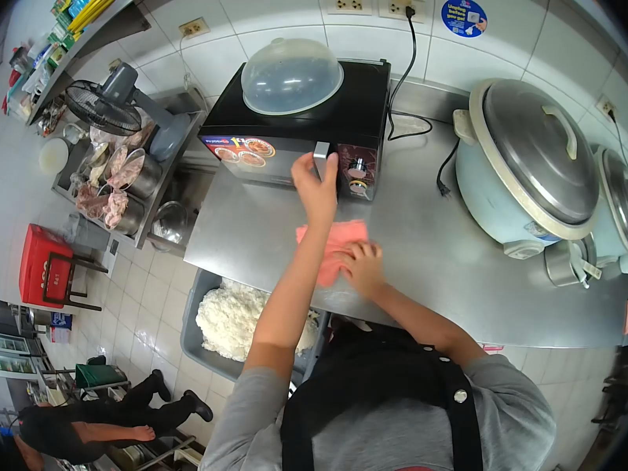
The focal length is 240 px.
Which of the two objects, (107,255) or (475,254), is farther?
(107,255)

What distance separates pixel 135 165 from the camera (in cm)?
74.5

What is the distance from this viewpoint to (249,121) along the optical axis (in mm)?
518

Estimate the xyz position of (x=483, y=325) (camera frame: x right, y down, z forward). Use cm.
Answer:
(45.0, 23.7, 48.8)

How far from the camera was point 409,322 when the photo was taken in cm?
43.3

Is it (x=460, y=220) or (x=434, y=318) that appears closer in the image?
(x=434, y=318)

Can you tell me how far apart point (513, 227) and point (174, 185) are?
1.89 meters

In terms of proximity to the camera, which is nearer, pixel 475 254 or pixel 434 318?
pixel 434 318

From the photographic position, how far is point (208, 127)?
51.1cm

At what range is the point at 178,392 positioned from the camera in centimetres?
124.2

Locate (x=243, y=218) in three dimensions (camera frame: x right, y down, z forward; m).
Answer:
(-0.211, -0.051, 0.698)

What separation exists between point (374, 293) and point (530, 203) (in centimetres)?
38.6

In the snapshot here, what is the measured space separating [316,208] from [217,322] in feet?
1.89

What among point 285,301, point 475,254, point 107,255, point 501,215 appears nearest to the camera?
point 285,301

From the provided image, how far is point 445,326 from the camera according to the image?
0.38 m

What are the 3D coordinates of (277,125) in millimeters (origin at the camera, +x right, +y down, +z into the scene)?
(-87, -267, 541)

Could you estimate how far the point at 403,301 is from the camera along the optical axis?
1.534ft

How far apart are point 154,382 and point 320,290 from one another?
1.59 metres

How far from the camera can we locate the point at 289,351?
36.6 centimetres

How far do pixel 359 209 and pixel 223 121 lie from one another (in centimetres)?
42.4

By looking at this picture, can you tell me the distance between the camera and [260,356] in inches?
13.29

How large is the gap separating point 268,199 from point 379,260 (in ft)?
1.24

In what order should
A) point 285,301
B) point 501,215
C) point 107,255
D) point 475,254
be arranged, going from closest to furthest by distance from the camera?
1. point 285,301
2. point 501,215
3. point 475,254
4. point 107,255
